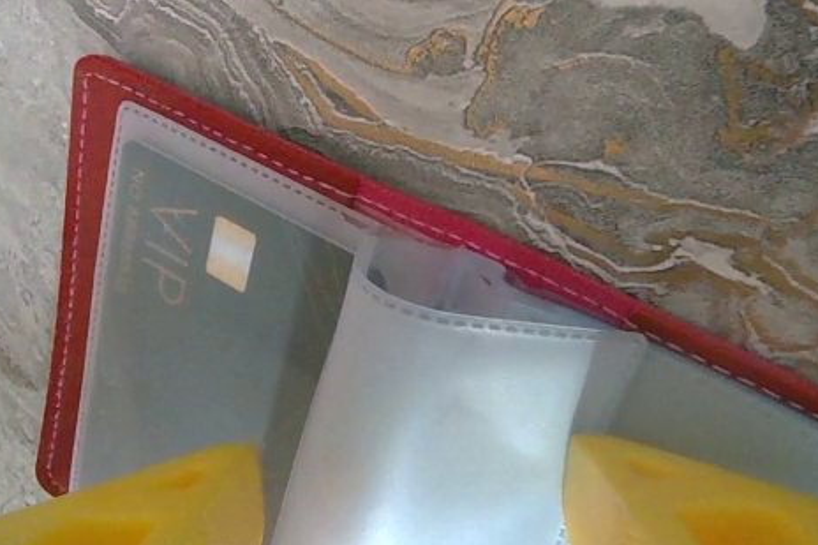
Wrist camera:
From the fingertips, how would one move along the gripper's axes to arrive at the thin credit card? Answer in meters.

left 0.034 metres / up 0.005 metres / forward 0.037 metres

